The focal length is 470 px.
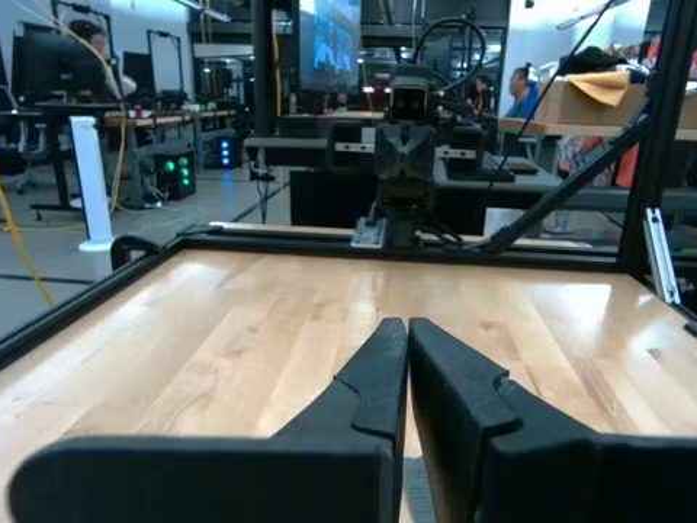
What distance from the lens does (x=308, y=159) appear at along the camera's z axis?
3.960 ft

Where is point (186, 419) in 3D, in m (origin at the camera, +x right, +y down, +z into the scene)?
(-0.129, 0.126, 0.378)

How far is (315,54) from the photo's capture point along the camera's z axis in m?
1.19

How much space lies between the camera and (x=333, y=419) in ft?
0.20

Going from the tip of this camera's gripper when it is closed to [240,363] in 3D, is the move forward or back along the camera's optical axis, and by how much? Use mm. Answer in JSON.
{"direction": "forward", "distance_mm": 348}

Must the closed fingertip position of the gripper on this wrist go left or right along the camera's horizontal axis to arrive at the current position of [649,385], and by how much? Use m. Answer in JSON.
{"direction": "right", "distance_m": 0.264}

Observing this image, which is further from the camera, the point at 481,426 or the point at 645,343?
the point at 645,343

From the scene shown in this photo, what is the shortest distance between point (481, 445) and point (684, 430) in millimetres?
406

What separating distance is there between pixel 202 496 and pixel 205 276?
672 mm

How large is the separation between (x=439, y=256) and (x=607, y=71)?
219.5cm

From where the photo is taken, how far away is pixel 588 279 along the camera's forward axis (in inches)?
26.50

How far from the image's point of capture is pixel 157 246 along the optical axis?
739mm

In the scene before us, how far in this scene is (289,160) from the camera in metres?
1.22

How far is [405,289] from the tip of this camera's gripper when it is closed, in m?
0.53

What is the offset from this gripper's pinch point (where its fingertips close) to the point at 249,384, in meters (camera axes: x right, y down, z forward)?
(-0.103, 0.090, 0.316)

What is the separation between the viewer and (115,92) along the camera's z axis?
3.96 m

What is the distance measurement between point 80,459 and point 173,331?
51.7cm

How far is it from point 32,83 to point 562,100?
3.83 metres

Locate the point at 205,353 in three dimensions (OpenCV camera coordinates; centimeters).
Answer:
(-14.3, 9.3, 47.5)

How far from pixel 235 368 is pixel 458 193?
83.1 centimetres

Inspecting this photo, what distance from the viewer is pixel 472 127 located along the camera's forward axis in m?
0.57

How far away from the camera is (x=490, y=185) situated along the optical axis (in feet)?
3.71

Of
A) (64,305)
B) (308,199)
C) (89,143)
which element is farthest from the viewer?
(89,143)

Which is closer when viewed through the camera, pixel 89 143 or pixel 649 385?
pixel 649 385

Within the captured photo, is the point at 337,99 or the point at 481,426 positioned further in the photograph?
the point at 337,99

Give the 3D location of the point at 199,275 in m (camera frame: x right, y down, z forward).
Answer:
(-0.214, 0.020, 0.685)

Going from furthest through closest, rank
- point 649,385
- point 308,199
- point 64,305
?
1. point 308,199
2. point 64,305
3. point 649,385
